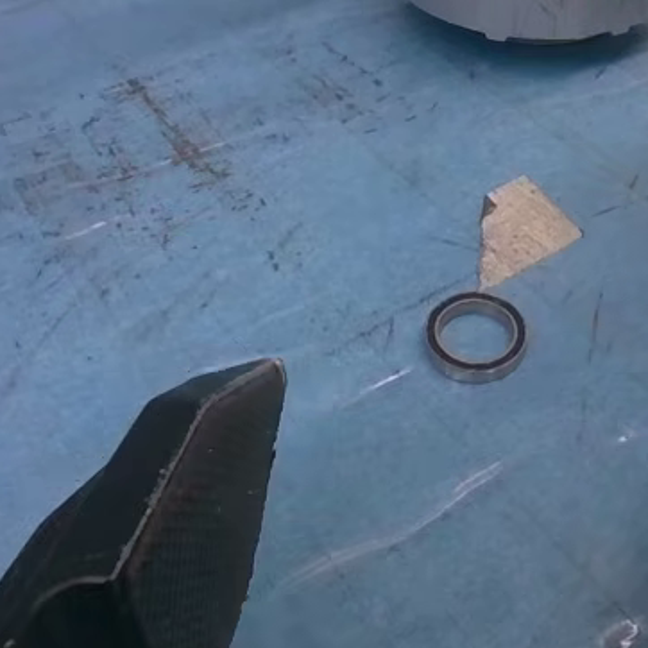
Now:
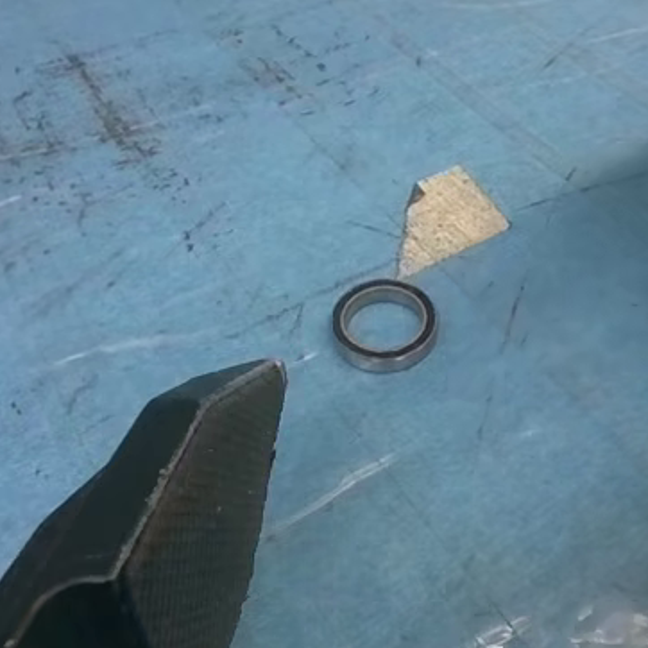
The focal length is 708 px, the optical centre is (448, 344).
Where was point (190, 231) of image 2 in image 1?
[273, 251]
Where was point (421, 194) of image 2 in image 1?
[493, 206]
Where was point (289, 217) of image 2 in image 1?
[367, 234]
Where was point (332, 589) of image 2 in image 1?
[460, 595]
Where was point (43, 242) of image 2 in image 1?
[133, 267]
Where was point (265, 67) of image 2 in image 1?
[323, 84]
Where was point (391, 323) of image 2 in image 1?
[481, 334]
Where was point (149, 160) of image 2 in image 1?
[223, 181]
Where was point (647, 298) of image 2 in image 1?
out of view
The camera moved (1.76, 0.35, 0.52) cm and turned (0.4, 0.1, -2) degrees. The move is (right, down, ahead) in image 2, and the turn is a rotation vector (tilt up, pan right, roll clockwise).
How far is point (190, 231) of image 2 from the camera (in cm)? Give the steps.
Match in image 1: (273, 251)
Lens distortion: small
Without the rotation = (273, 251) rotated by (-0.4, -0.1, 2) degrees = (275, 250)
Disparity in x = 275 − 190 = 85 px
Pixels from centre = 275 − 448 = -173 px
Depth = (focal length × move right − pixels from centre × move ahead) ÷ disparity = (708 × 1.76 − (-173) × 0.52) ÷ 85 = (1246.08 − (-89.96)) ÷ 85 = 1336.04 ÷ 85 = 15.7 cm
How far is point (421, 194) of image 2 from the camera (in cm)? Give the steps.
Match in image 1: (493, 206)
Lens distortion: small
Without the rotation = (493, 206) rotated by (-0.4, -0.1, 2) degrees = (496, 213)
Disparity in x = 496 − 421 = 75 px
Pixels from centre = 496 − 448 = 48 px
Depth = (focal length × move right − pixels from centre × move ahead) ÷ disparity = (708 × 1.76 − 48 × 0.52) ÷ 75 = (1246.08 − 24.96) ÷ 75 = 1221.12 ÷ 75 = 16.3 cm
